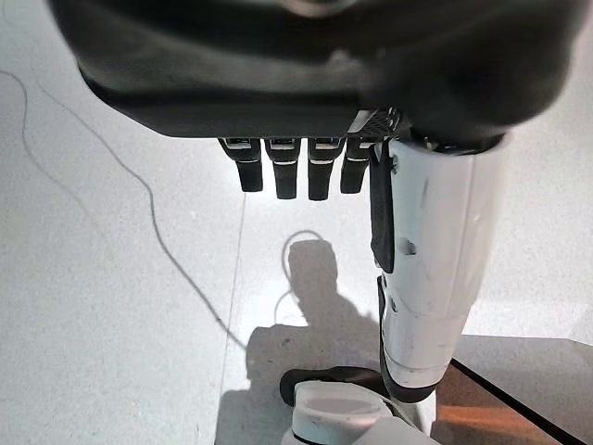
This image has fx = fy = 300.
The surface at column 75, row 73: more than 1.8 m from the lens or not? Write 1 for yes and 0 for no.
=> 0
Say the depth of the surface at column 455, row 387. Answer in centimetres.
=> about 51.0 cm
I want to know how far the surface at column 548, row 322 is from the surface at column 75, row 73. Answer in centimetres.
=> about 118.1 cm
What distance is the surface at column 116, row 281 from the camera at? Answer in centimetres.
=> about 60.2 cm
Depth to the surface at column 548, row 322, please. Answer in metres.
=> about 0.535 m
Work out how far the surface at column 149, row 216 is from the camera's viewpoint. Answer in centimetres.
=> about 63.9 cm
